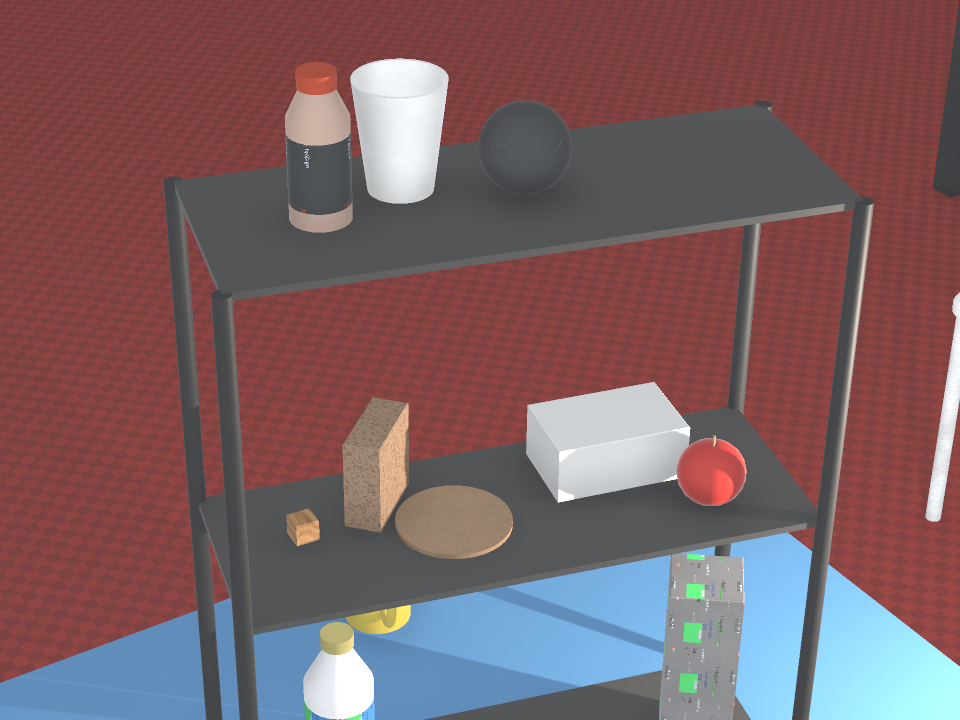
**Question:** Could you estimate how far the bottle near <318, 152> is from the camera? In metres, please. Digits only.
**Answer:** 1.49

**Question:** Could you estimate how far the box near <605, 441> is from the camera? In metres, please. Digits only.
**Answer:** 1.74

**Question:** Could you estimate how far the coaster near <453, 522> is from the camera? In metres, please. Digits only.
**Answer:** 1.72

**Question:** Could you estimate how far the cup near <399, 126> is from the camera? In metres, please. Digits only.
**Answer:** 1.52

**Question:** Could you estimate how far the surface at <946, 178> is from the camera? In metres, please. Digits only.
**Answer:** 4.88

**Question:** Could you estimate how far the surface at <110, 42> is from the camera? In metres, please. Digits only.
**Answer:** 5.64

